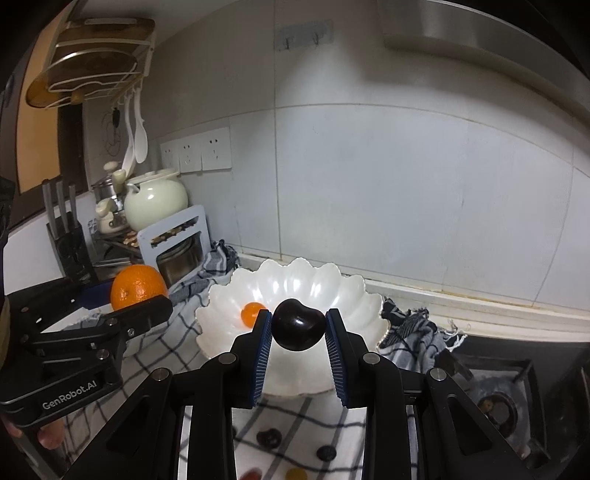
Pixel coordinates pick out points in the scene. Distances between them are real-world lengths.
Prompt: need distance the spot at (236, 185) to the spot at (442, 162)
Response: around 39.7 cm

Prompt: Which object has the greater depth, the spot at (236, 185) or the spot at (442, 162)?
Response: the spot at (236, 185)

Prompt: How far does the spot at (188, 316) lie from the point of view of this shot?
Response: around 38.3 cm

